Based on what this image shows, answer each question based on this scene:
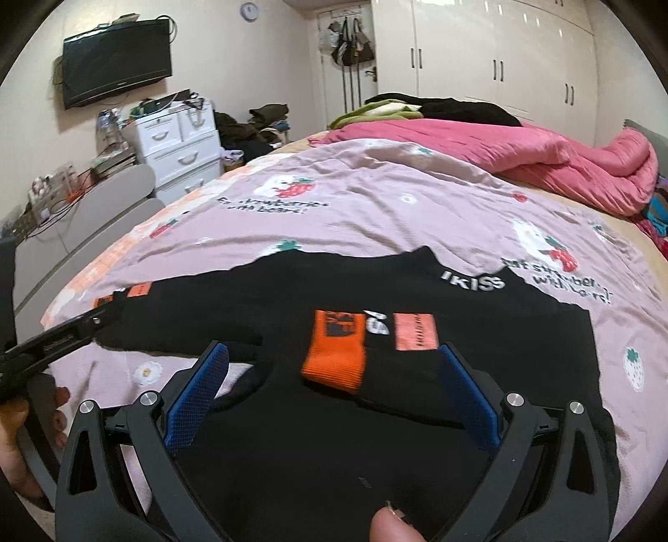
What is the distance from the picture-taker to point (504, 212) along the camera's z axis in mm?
457

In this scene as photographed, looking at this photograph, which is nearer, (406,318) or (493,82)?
(406,318)

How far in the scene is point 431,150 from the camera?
58.4 cm

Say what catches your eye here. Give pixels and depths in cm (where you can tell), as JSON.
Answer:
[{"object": "crumpled pink quilt", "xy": [542, 158]}, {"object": "collar", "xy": [472, 282], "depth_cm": 29.7}]

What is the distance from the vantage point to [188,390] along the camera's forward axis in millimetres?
72

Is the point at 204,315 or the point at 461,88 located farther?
the point at 461,88

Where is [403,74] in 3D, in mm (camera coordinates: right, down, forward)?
(685, -1923, 1848)

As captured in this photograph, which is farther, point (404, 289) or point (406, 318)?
point (404, 289)

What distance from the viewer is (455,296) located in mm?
281

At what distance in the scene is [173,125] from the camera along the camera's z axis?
1061 mm

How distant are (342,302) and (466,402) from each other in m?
0.204

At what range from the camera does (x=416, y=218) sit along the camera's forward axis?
1.404 feet

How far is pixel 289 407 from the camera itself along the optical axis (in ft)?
0.613

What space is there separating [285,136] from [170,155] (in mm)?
1282

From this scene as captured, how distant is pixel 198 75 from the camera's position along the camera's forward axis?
1320mm

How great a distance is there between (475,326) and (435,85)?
8.370 ft

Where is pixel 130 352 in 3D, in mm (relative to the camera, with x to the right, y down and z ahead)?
(-247, 97, 230)

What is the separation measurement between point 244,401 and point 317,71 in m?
3.610
